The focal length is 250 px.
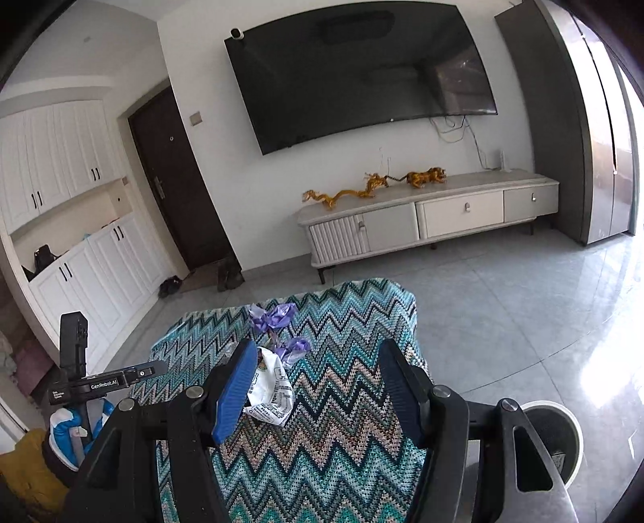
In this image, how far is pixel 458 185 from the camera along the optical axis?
3.876 ft

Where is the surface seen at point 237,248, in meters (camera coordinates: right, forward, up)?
(-0.579, 1.733, 0.235)

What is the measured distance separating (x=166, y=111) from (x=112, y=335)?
6.917 ft

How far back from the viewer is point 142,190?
1.954m

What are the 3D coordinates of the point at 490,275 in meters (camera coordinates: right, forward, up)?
(0.914, 1.082, 0.027)

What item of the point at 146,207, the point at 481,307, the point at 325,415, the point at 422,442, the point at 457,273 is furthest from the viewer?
the point at 146,207

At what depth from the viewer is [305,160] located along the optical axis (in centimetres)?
135.4

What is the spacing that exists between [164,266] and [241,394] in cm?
269.9

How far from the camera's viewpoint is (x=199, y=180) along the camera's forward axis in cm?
202.3

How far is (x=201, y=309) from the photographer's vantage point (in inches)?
67.60

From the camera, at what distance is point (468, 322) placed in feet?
2.948

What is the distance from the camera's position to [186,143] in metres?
1.835

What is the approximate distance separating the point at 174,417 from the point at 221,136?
5.483ft

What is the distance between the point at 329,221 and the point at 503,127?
1463 mm

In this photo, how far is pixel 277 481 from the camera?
221mm

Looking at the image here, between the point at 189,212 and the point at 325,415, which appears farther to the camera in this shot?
the point at 189,212

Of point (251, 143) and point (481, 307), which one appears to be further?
point (251, 143)
